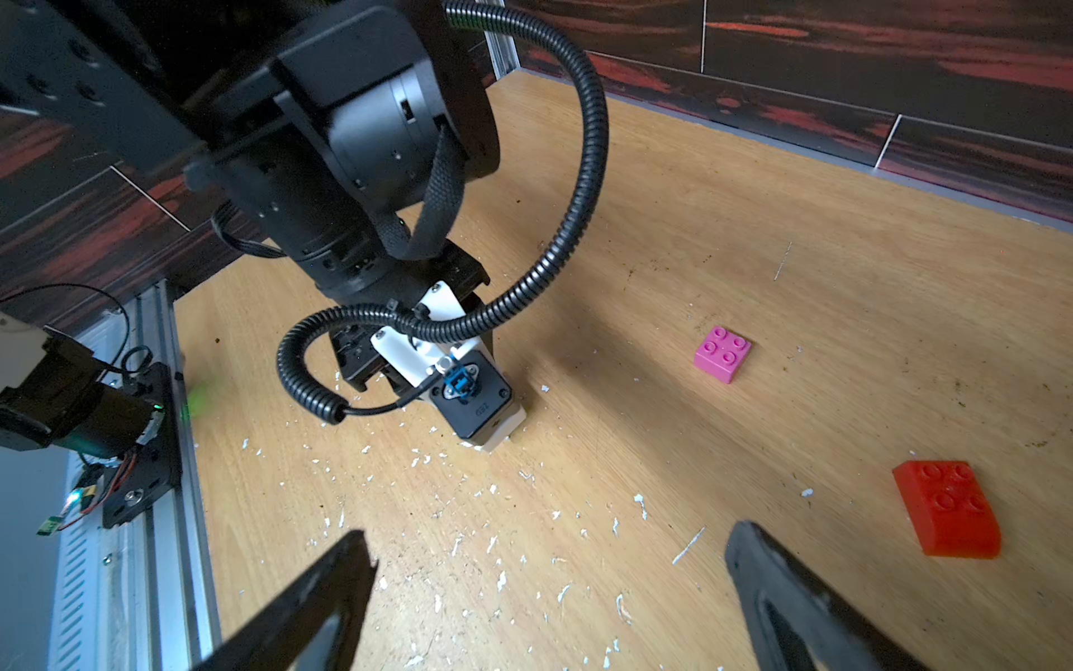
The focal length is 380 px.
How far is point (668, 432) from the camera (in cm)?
29.7
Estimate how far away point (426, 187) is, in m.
0.161
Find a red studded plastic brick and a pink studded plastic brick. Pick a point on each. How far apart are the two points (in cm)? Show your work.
Red studded plastic brick: at (952, 515), depth ≈ 21.5 cm
Pink studded plastic brick: at (724, 348), depth ≈ 30.4 cm
Difference in the image plane ≈ 12.3 cm
Depth difference = 30.4 - 21.5 = 8.9 cm
Total distance = √(difference in the image plane² + depth difference²) = √(12.3² + 8.9²) = 15.2 cm
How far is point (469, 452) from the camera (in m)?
0.329
